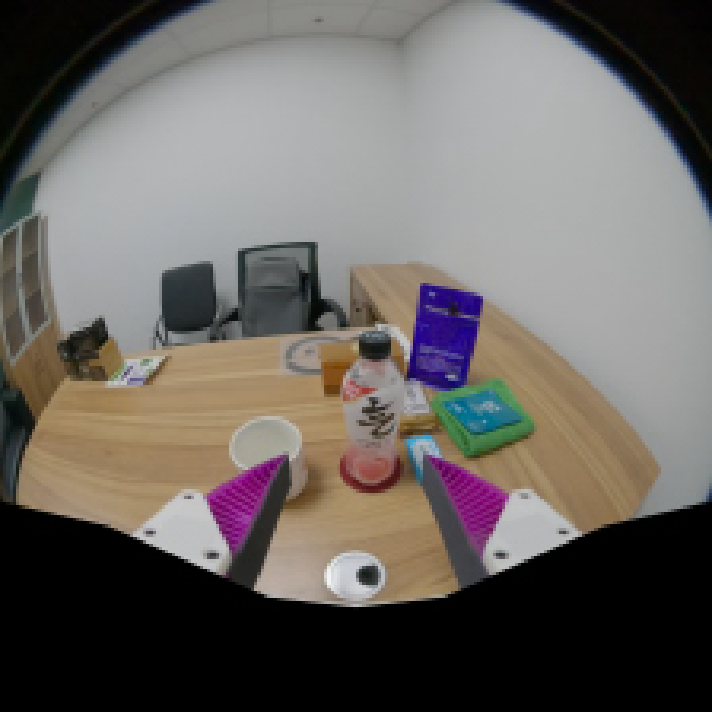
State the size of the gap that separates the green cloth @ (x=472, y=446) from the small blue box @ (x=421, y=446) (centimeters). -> 3.5 cm.
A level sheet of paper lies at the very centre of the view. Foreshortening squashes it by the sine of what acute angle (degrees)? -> 31 deg.
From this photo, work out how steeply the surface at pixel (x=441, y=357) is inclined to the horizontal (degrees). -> 77 deg.
